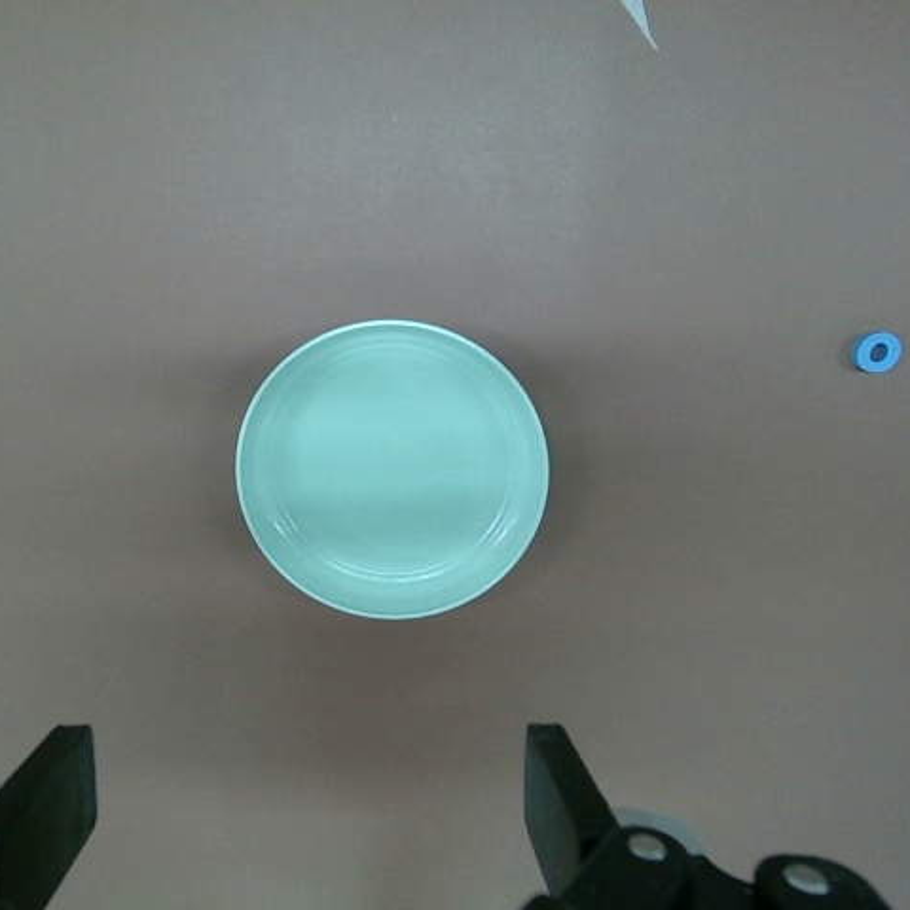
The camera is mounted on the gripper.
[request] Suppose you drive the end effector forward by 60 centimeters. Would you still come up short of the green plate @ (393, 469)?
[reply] no
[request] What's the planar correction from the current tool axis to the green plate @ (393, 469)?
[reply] 3.3 centimeters right, 3.0 centimeters up
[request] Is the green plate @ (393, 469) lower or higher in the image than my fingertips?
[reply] higher
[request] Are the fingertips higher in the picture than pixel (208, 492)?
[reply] no
